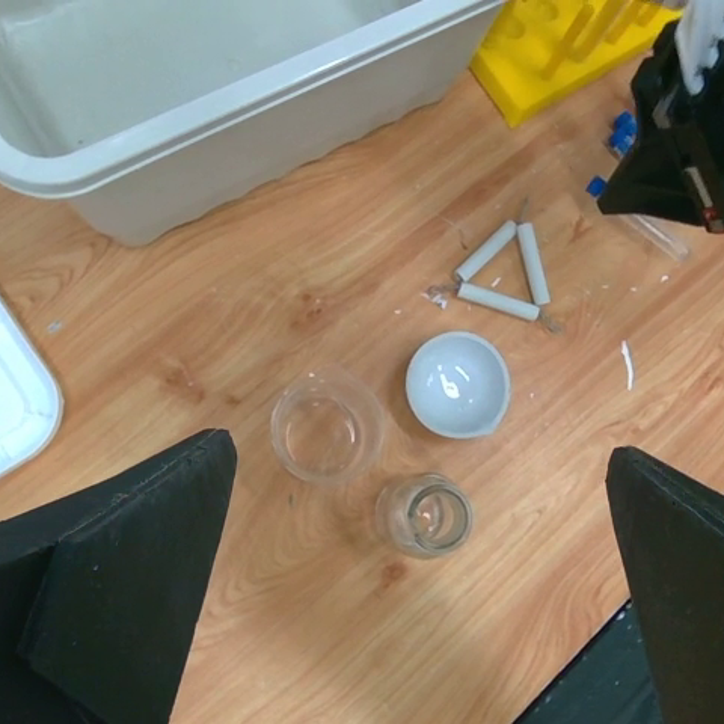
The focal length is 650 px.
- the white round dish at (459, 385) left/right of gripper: right
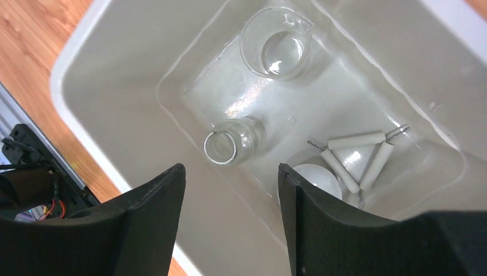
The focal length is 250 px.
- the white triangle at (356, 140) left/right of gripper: right
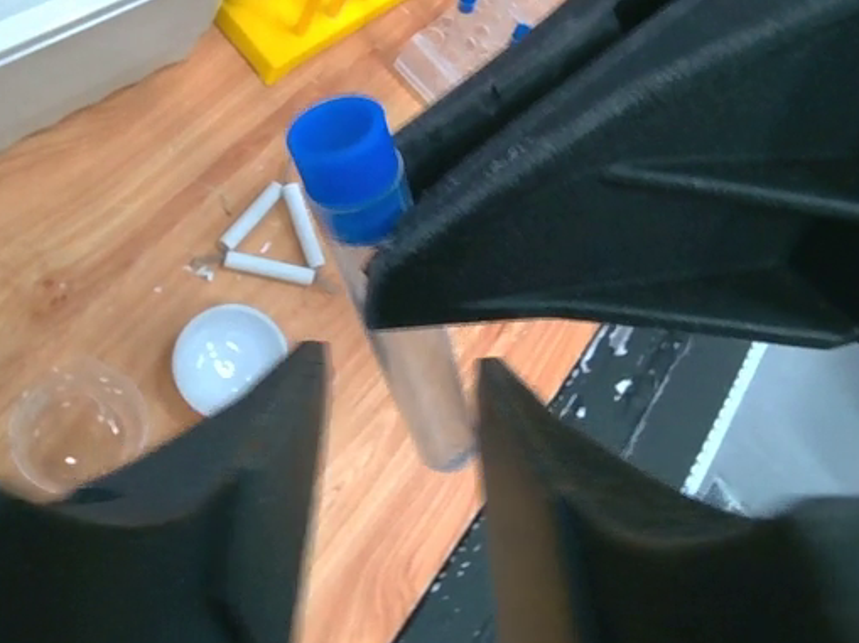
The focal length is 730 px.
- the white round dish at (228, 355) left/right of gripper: left
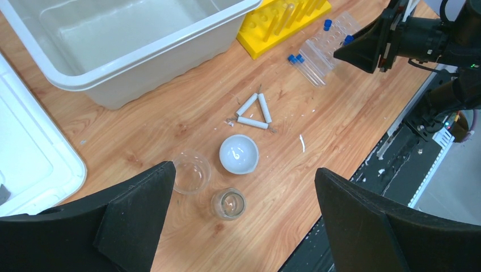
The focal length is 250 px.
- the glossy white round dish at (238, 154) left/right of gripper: left
